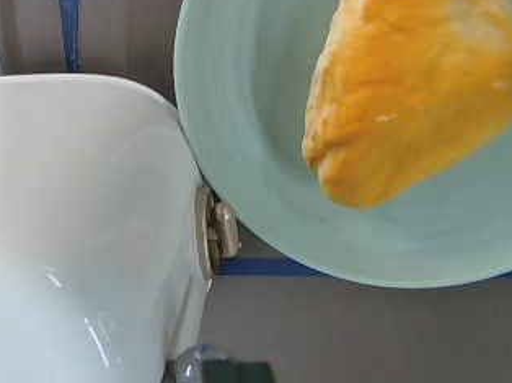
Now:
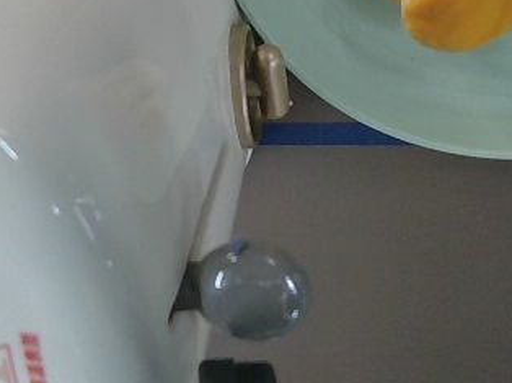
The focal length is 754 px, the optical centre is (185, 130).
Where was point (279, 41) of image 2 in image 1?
[231, 198]
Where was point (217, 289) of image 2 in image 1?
[187, 377]
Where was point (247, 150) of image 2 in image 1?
[208, 280]
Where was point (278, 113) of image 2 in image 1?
[230, 252]
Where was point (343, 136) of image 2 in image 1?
[281, 269]
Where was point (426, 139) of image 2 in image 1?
[341, 273]
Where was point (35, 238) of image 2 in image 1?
[73, 341]
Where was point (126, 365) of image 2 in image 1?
out of view
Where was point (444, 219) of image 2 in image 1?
[362, 336]
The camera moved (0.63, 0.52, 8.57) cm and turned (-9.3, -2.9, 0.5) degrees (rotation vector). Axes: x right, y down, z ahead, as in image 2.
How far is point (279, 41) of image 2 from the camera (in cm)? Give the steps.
Same point in image 1: (231, 198)
Lens distortion: small
With the camera's turn undone = (231, 198) rotated by (9.3, 2.9, -0.5) degrees = (270, 75)
Shift in y = 75 - 41 = 34 px
Pixels from centre = 75 - 130 = -55 px
Depth = (focal length * move down - pixels from centre * move ahead) / shift = (754 * 0.52 - (-55) * 8.57) / 34 = (392.08 - (-471.35)) / 34 = 863.43 / 34 = 25.4 cm
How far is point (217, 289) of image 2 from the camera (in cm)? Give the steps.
Same point in image 1: (187, 377)
Lens distortion: small
With the camera's turn undone = (187, 377) rotated by (9.3, 2.9, -0.5) degrees = (226, 247)
Shift in y = 247 - 289 = -42 px
Pixels from centre = 247 - 130 = 117 px
Depth = (focal length * move down - pixels from centre * move ahead) / shift = (754 * 0.52 - 117 * 8.57) / (-42) = (392.08 - 1002.69) / (-42) = -610.61 / (-42) = 14.5 cm
